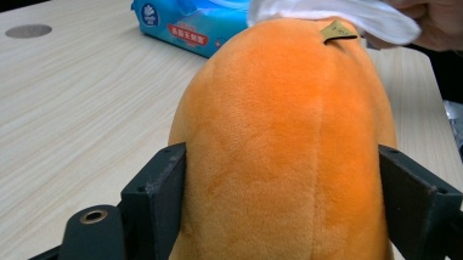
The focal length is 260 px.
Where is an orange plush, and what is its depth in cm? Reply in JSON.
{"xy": [287, 171], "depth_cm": 6.5}
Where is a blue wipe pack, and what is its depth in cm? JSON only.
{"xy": [190, 23], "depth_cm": 30.5}
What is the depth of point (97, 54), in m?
0.315
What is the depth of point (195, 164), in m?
0.080
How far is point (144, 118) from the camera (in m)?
0.236
